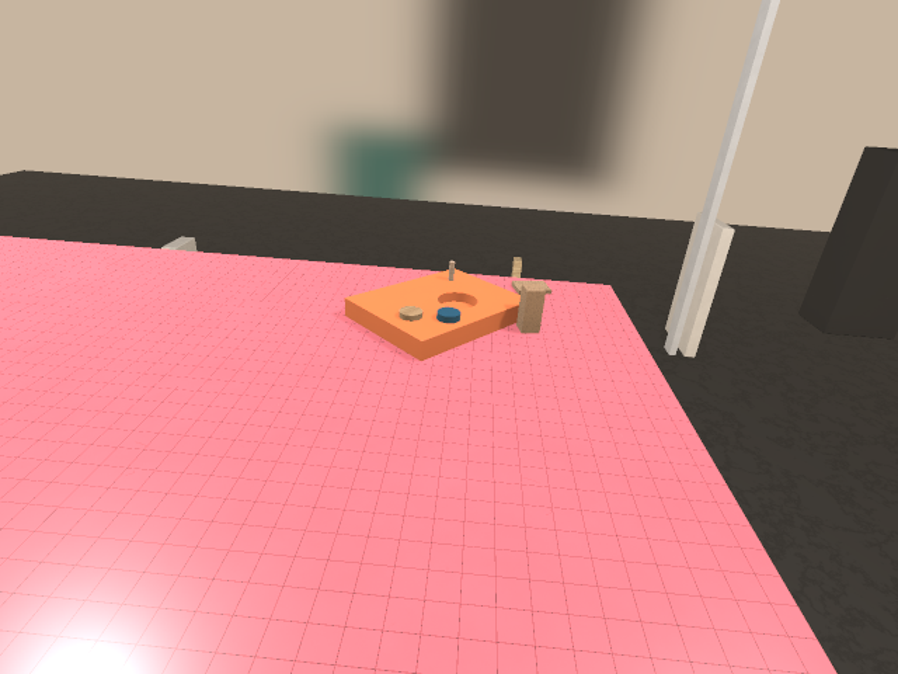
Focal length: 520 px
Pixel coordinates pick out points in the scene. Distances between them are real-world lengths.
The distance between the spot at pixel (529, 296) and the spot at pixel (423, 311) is 0.13 meters.
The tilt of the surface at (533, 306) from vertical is 0°.
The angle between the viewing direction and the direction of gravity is 63°.
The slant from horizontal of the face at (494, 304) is 0°.
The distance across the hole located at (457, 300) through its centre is 0.05 meters.
